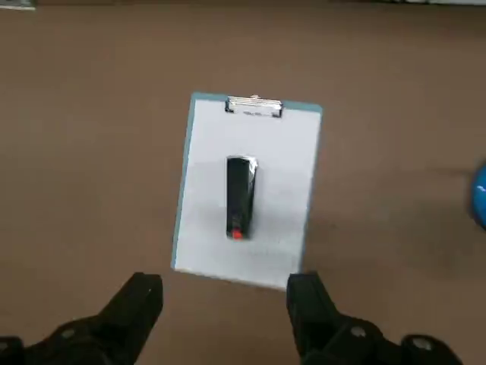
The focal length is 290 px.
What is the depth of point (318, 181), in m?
0.477
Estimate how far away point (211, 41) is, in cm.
49.4
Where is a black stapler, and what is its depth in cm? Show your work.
Pixel: (241, 198)
Edge pixels: (242, 156), (242, 237)
Size in the image = 237 − 156 = 81 px
Real size ≈ 12.4 cm
Depth = focal length × real size ÷ size in the image = 290 × 12.4 ÷ 81 = 44.4 cm
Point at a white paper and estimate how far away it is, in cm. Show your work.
Pixel: (284, 152)
Edge pixels: (232, 280), (258, 97)
Size in the image = √((258 − 232)² + (280 − 97)²) = 185 px
Real size ≈ 30.8 cm
Depth = focal length × real size ÷ size in the image = 290 × 30.8 ÷ 185 = 48.3 cm
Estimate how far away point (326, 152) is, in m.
0.475
